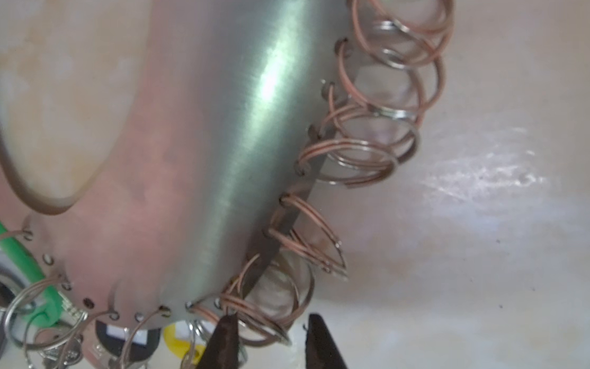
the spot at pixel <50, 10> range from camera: 9 centimeters
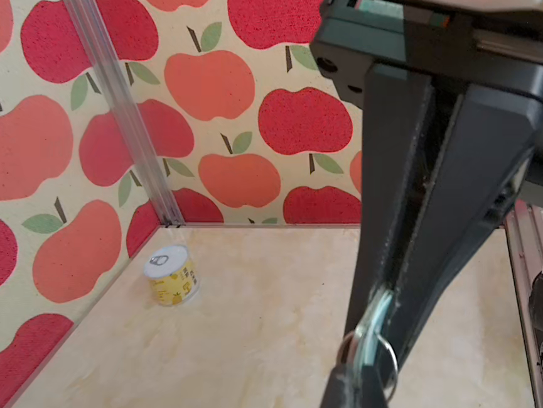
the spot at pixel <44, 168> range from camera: 80 centimeters
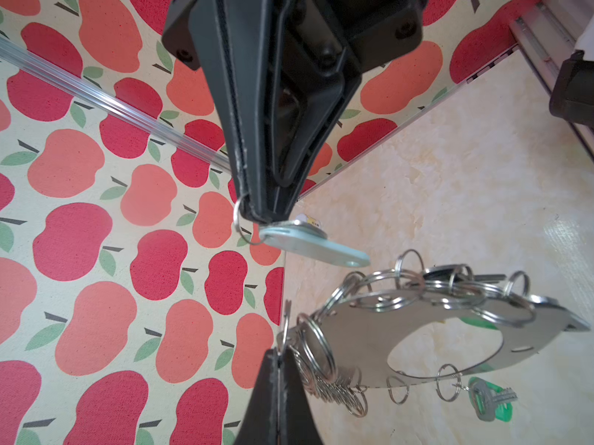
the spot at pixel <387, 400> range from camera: 47 centimeters
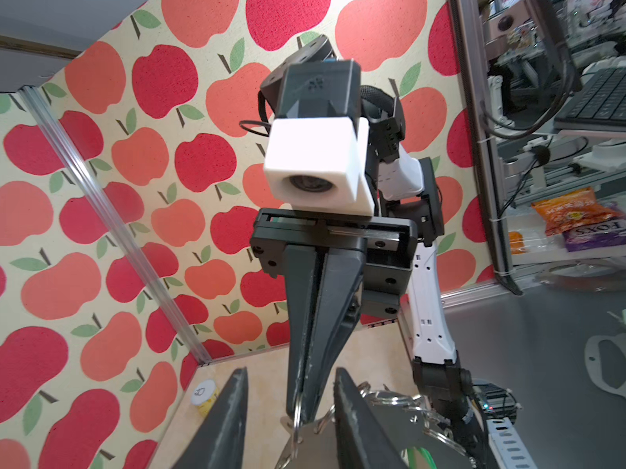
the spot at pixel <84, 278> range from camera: 68 centimeters
